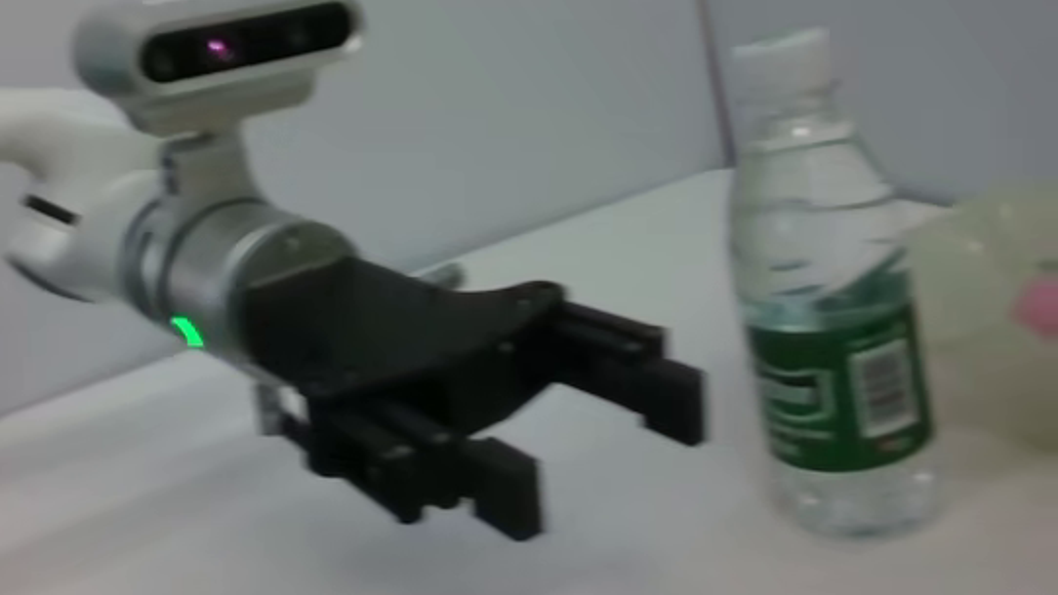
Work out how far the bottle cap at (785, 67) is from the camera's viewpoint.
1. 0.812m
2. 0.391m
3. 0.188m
2
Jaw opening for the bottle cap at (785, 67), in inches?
0.7in
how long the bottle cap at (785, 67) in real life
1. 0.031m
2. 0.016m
1
